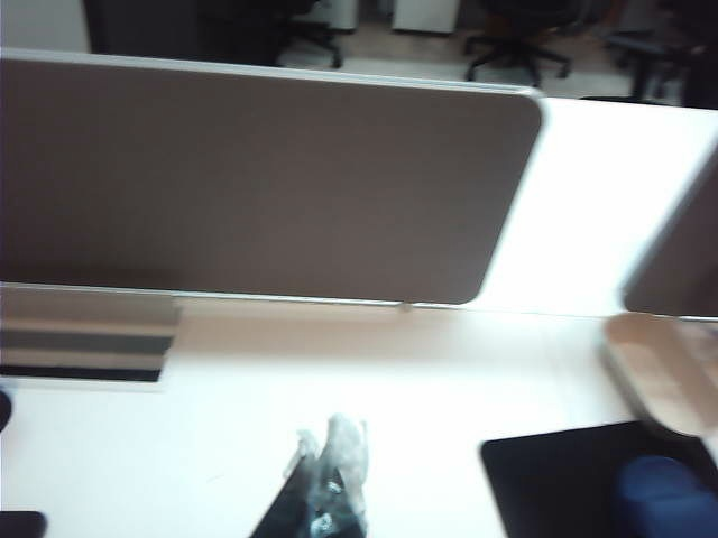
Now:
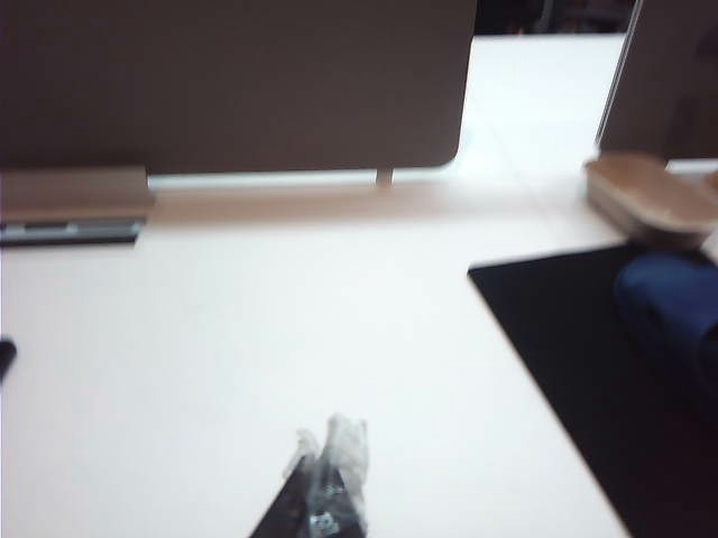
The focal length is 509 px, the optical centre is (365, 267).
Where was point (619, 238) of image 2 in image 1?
[627, 414]
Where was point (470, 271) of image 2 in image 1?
[482, 445]
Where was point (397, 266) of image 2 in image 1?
[413, 429]
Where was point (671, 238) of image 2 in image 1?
[674, 433]
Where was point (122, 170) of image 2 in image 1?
[154, 293]
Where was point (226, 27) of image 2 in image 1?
[270, 186]
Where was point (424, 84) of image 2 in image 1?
[457, 242]
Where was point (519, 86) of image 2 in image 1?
[547, 179]
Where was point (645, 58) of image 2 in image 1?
[678, 243]
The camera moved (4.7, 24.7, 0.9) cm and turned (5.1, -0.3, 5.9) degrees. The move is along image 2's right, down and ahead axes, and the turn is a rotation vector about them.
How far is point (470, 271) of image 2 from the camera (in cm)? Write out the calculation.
Same point in image 1: (482, 445)
Lens distortion: small
Without the rotation = (482, 445) rotated by (-5.1, 0.3, -5.9) degrees = (510, 484)
Parallax in y = 484 - 271 = 213 px
Pixels from centre = 484 - 267 = 217 px
Depth = (focal length · move down - pixels from centre · move ahead) / parallax = (509 · 24.7 - 217 · 0.9) / 213 = (12572.3 - 195.3) / 213 = 12377 / 213 = 58.1 cm
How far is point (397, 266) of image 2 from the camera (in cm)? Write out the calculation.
Same point in image 1: (413, 429)
Lens distortion: small
Without the rotation = (413, 429) rotated by (-5.1, 0.3, -5.9) degrees = (437, 474)
Parallax in y = 474 - 266 = 208 px
Pixels from centre = 474 - 267 = 207 px
Depth = (focal length · move down - pixels from centre · move ahead) / parallax = (509 · 24.7 - 207 · 0.9) / 208 = (12572.3 - 186.3) / 208 = 12386 / 208 = 59.5 cm
